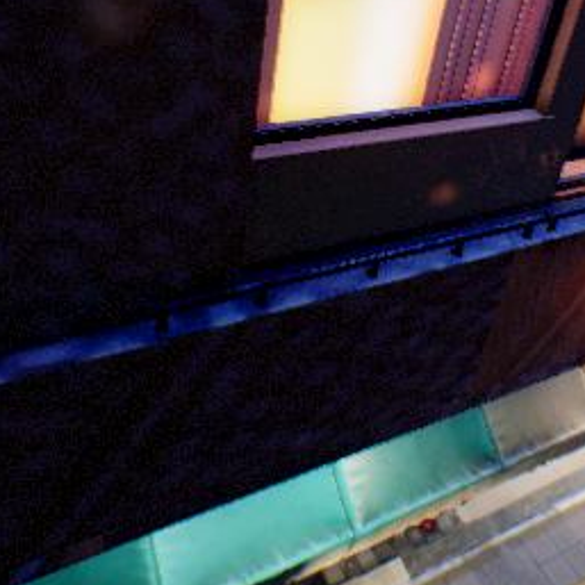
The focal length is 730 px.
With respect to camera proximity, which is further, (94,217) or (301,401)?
(301,401)

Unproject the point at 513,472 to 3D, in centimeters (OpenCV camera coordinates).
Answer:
(182, 140, 613)

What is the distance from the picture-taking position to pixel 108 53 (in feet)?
6.96

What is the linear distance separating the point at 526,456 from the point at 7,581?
13.0 feet

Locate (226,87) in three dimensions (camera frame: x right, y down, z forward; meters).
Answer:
(-0.21, -0.69, 2.36)

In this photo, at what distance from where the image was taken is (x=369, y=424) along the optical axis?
3.91 metres

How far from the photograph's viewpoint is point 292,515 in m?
5.38

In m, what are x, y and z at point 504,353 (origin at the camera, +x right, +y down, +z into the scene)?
(1.19, 0.31, 4.09)

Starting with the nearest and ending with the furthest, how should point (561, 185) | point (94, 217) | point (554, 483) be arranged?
point (94, 217)
point (561, 185)
point (554, 483)

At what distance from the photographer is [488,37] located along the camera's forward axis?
4699 mm

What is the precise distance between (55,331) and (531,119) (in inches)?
143

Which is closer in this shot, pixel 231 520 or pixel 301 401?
pixel 301 401

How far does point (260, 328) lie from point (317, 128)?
1.76 m

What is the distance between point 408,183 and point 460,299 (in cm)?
149

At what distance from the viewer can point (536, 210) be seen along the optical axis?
5.63 meters

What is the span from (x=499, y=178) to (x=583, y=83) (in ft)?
3.06

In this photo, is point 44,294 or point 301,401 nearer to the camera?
point 44,294

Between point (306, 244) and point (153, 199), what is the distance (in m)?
2.32

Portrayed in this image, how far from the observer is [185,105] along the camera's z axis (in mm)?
2345

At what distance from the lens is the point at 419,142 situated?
462 cm

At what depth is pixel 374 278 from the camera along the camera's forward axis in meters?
3.22

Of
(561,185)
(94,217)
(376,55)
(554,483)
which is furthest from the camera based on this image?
(554,483)

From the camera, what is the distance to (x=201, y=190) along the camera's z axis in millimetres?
2604
